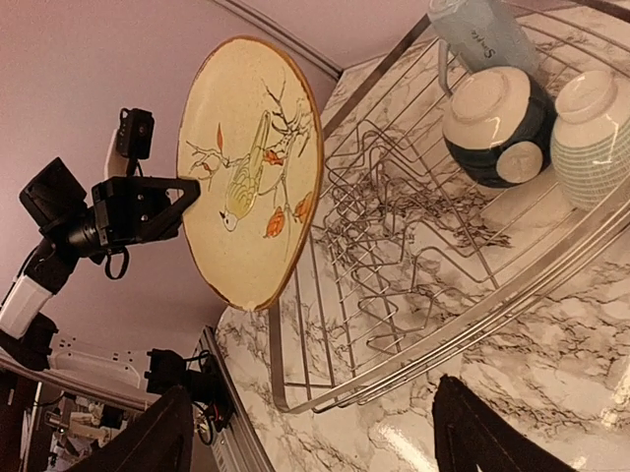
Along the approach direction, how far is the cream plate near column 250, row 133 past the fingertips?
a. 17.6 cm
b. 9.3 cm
a

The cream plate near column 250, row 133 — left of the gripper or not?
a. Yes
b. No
a

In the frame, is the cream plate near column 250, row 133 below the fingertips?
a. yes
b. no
b

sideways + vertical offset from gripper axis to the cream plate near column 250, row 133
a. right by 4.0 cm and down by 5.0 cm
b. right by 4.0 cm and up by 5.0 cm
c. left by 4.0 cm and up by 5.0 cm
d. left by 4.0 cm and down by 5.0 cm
c

